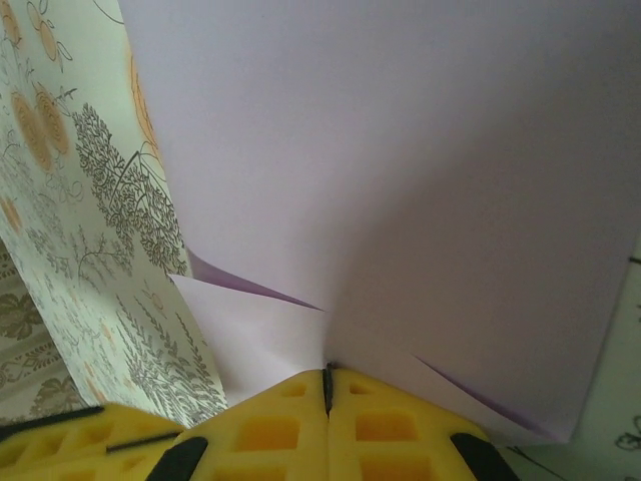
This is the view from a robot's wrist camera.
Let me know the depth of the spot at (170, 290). Depth: 14.7 centimeters.
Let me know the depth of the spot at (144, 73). Depth: 10.0 centimeters.
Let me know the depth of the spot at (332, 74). Depth: 6.2 centimeters.
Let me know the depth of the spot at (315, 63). Depth: 6.3 centimeters.
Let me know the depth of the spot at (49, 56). Depth: 14.1 centimeters.
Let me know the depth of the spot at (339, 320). Depth: 8.4 centimeters.
